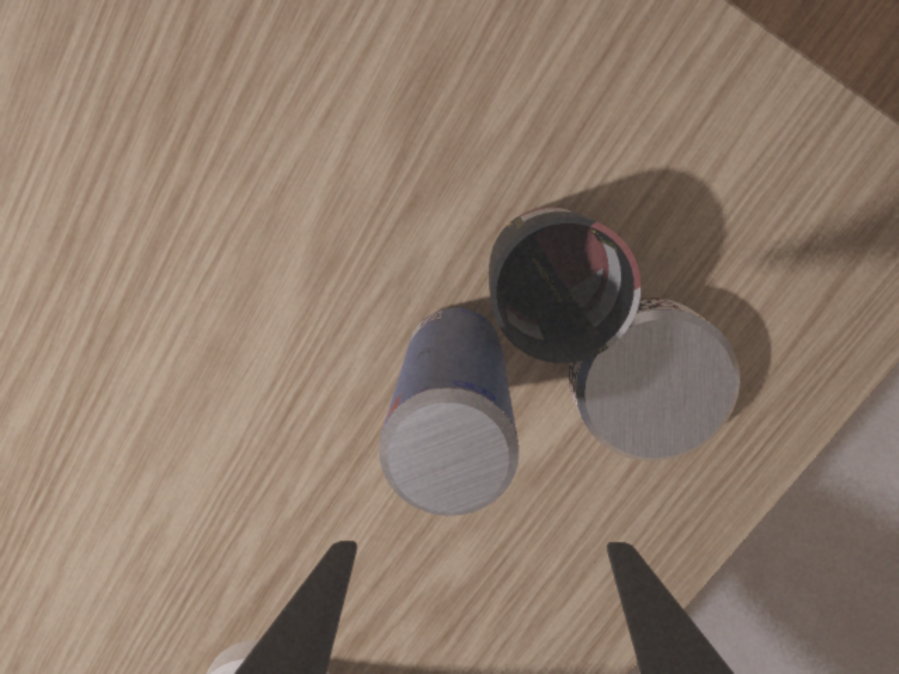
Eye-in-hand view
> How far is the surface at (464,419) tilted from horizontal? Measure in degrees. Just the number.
0
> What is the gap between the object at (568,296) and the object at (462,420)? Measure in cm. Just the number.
1.0
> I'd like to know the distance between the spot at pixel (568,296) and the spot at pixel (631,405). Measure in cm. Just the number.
6.7
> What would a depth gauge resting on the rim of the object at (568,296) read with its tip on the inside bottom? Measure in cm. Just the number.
6.3
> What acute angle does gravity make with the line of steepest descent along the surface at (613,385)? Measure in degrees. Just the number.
90
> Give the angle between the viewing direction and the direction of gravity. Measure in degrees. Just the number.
16
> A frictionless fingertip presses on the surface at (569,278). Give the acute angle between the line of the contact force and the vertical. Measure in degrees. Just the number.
0
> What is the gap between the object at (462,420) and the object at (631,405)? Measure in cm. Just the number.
3.8
